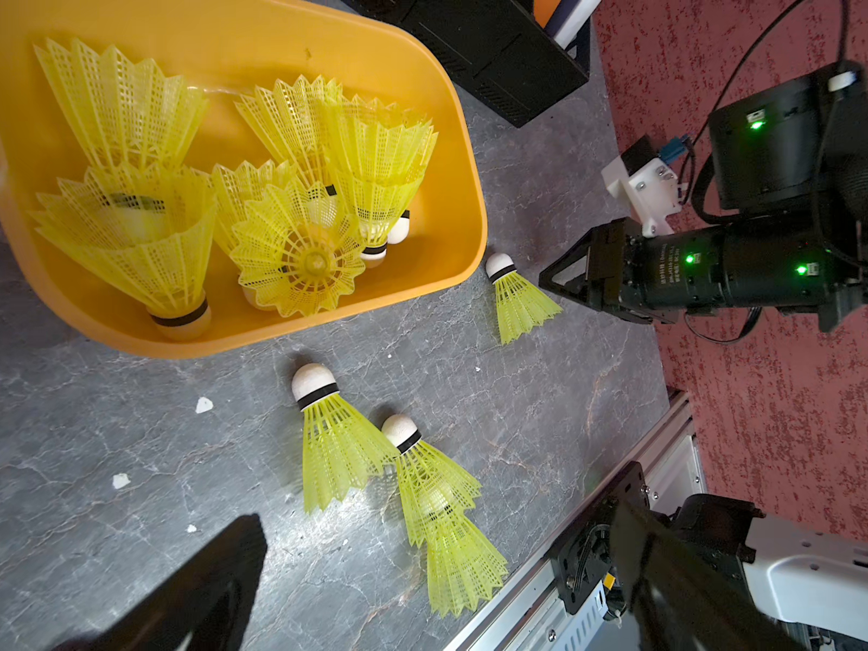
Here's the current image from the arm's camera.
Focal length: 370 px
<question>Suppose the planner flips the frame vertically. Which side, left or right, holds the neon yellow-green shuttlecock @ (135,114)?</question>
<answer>left</answer>
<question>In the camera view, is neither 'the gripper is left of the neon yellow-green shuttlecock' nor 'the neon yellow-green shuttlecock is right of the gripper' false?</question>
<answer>no</answer>
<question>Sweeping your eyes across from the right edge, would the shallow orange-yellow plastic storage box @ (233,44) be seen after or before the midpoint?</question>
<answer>after</answer>
